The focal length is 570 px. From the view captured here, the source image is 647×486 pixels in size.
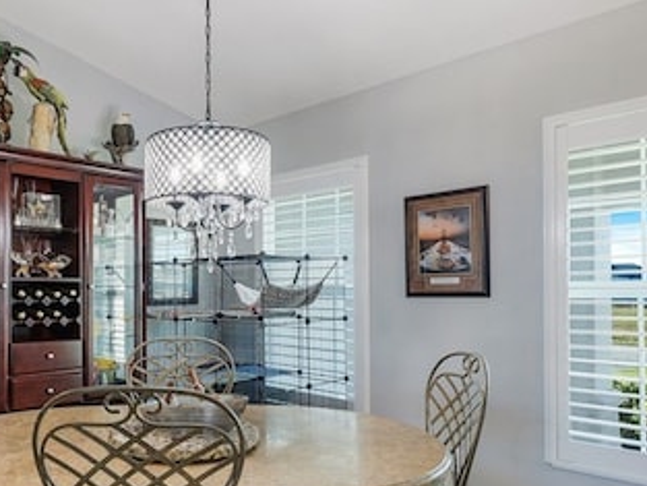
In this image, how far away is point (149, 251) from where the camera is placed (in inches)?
138

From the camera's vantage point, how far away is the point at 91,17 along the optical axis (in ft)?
9.95

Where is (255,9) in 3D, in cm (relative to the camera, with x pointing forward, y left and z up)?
(294, 36, 115)

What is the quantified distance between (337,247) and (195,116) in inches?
54.1

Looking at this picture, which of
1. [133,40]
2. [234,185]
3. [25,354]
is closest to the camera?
[234,185]

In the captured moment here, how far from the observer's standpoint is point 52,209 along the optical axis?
2.95 m

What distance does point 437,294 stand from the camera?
3.14m

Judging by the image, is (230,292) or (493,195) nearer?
(493,195)

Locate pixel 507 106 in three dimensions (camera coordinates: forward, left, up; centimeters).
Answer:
(301, -84, 64)

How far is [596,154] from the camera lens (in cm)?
277

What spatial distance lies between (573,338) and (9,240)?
8.77 feet

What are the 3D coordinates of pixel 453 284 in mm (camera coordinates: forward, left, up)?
(3076, -630, -223)

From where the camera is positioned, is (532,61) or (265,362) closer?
(532,61)

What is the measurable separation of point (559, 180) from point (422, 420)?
1.37 m

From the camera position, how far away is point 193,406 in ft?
6.26

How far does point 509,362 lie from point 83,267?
7.26ft

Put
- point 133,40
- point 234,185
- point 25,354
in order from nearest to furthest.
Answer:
1. point 234,185
2. point 25,354
3. point 133,40

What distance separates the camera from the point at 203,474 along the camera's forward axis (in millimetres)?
1327

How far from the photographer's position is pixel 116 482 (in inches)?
46.3

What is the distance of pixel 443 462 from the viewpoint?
1.62 meters

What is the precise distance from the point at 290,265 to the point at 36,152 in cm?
167

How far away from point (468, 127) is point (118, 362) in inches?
88.9

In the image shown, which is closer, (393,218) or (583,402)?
(583,402)
